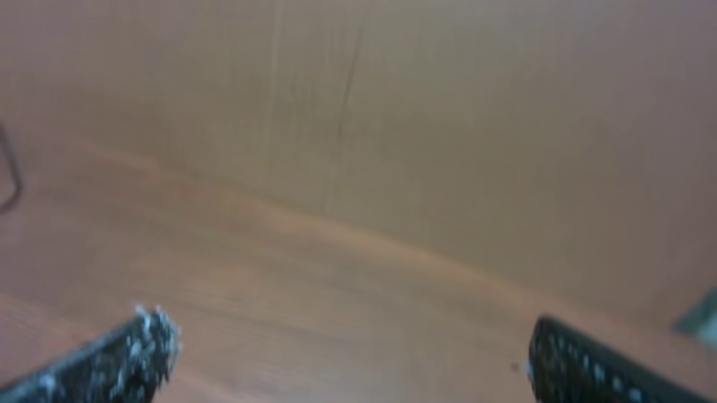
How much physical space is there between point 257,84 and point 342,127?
0.170 m

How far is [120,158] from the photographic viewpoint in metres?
0.760

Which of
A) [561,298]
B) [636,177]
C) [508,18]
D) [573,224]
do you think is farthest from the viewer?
[561,298]

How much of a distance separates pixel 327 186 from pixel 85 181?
44.8cm

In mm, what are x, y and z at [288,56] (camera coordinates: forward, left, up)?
(604, 111, 239)

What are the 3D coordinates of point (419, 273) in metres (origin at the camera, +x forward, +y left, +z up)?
(0.641, -0.113, -0.130)

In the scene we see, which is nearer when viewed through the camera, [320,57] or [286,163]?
[320,57]

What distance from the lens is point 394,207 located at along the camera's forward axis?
67.9 cm

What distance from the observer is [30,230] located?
546 mm

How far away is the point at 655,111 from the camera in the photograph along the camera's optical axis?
49.5 centimetres

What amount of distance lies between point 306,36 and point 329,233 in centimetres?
34.4

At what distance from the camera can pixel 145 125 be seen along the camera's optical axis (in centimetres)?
75.4

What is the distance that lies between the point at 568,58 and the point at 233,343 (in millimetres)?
584

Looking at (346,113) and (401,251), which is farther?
(401,251)

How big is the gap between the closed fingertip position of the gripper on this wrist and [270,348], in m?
0.412

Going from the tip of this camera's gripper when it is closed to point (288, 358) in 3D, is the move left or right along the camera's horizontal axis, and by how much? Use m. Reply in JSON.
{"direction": "left", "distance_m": 0.084}

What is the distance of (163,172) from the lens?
2.439 feet

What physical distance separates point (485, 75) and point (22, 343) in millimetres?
675

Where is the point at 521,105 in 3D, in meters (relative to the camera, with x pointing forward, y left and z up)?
(0.539, -0.247, 0.140)

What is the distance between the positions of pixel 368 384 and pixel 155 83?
65.9cm

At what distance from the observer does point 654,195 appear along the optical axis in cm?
54.4

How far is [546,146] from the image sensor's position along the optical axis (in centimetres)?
55.5

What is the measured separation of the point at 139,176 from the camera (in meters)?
0.719

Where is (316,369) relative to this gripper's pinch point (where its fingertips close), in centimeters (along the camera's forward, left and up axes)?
(35.5, 4.8, -17.7)

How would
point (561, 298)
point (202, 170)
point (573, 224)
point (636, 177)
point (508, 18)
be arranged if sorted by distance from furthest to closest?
point (202, 170), point (561, 298), point (573, 224), point (636, 177), point (508, 18)

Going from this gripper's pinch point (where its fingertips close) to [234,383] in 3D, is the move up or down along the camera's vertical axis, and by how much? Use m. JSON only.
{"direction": "down", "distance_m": 0.176}

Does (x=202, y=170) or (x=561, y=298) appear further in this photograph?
(x=202, y=170)
